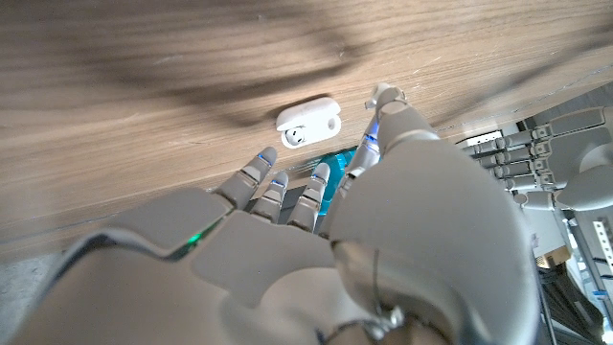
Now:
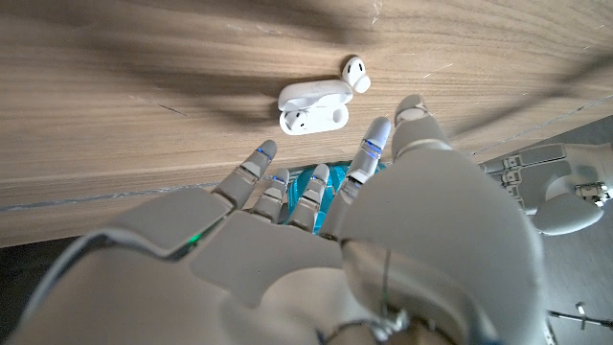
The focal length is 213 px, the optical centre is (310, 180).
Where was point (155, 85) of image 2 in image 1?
[184, 133]
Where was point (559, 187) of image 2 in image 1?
[596, 157]
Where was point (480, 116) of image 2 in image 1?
[503, 82]
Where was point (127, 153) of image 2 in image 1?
[176, 173]
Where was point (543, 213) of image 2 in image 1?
[573, 187]
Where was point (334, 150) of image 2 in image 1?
[347, 140]
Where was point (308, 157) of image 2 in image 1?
[322, 149]
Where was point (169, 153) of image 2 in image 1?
[204, 168]
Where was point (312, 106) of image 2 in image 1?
[307, 122]
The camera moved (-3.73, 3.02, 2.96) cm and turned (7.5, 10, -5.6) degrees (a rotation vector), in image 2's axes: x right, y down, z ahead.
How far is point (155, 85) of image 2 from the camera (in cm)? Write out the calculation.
In image 1: (184, 133)
Lens distortion: small, but non-square pixels can throw off triangulation
Depth: about 13.9 cm
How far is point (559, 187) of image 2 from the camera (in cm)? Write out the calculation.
In image 1: (596, 157)
Lens distortion: small
Without the rotation = (596, 157) rotated by (-7.5, -10, 5.6) degrees = (511, 208)
Shift in x = 511 - 559 = -48 px
Pixels from centre = 511 - 310 = 201 px
Depth = (focal length * move right - pixels from centre * move ahead) / shift = (213 * (-3.73) - 201 * 2.96) / (-48) = (-794.49 - 594.96) / (-48) = -1389.45 / (-48) = 28.9 cm
